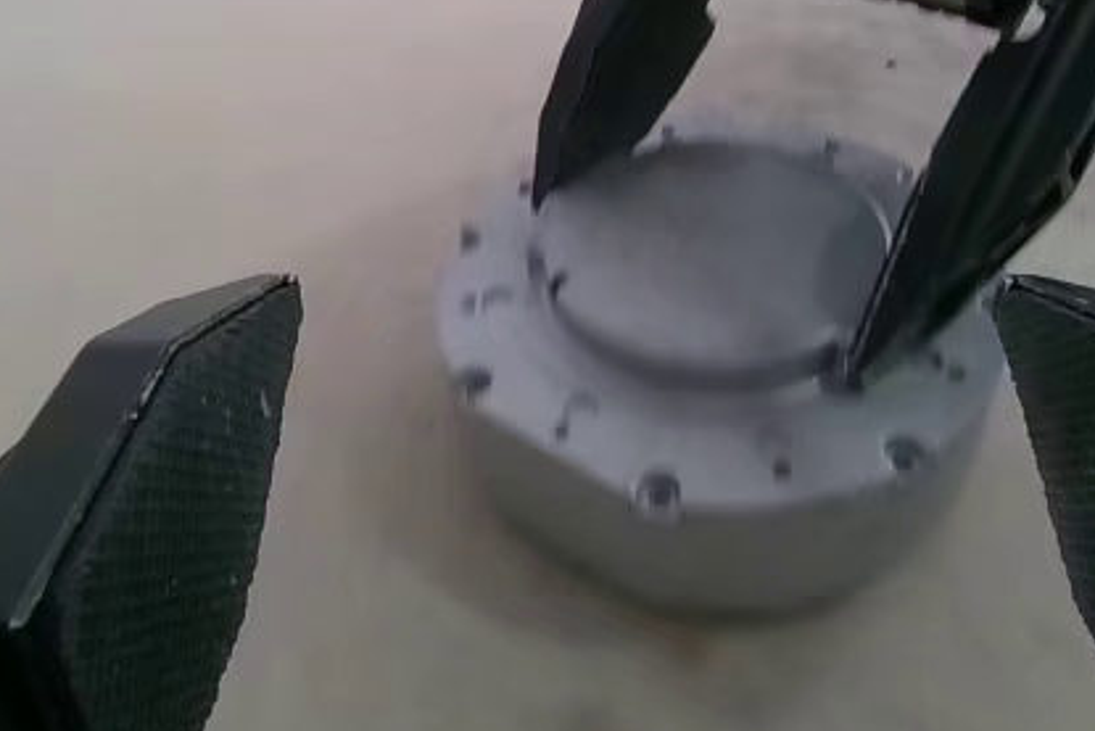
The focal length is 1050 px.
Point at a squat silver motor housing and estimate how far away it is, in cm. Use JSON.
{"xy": [645, 333], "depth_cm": 15.6}
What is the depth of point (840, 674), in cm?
14.8
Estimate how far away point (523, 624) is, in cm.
15.7
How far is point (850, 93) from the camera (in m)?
0.256
